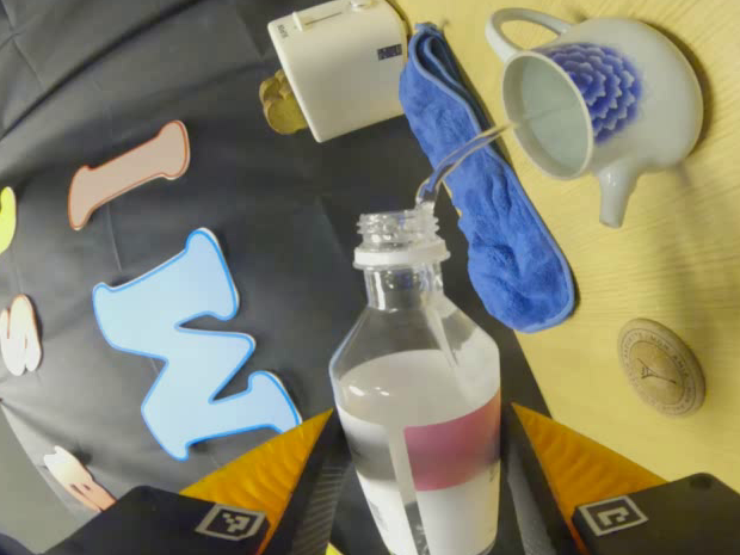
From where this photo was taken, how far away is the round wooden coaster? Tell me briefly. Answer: Maybe 21.7 centimetres.
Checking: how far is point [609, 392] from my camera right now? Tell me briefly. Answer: I'd say 31.7 centimetres.
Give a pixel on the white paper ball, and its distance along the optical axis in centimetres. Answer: I can't find the white paper ball in this picture.
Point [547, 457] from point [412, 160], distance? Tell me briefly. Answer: Somewhere around 50.4 centimetres.
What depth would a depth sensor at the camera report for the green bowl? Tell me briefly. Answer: The camera can't see the green bowl from here.
